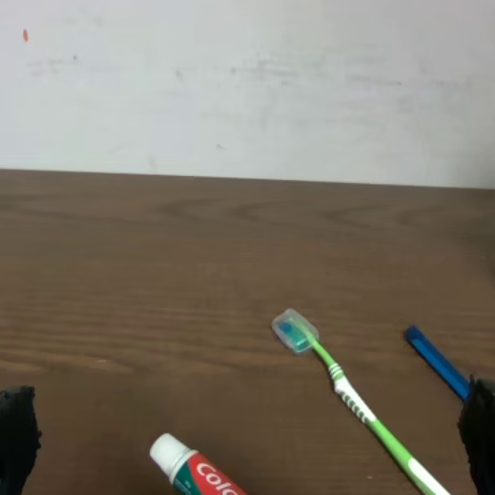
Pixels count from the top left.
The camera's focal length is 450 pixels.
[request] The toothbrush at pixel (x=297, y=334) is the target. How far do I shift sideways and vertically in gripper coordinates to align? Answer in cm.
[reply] Move the gripper 4.4 centimetres right and 14.0 centimetres down.
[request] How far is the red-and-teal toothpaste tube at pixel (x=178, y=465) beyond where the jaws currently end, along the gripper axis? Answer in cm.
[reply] 9.2 centimetres in the pointing direction.
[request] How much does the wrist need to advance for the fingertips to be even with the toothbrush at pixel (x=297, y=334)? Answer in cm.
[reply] Looks like 21.1 centimetres.
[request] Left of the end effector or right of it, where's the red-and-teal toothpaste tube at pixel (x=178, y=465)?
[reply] That's left.
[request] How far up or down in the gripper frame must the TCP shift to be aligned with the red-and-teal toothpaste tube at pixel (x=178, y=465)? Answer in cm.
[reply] That's 13.7 centimetres down, gripper frame.
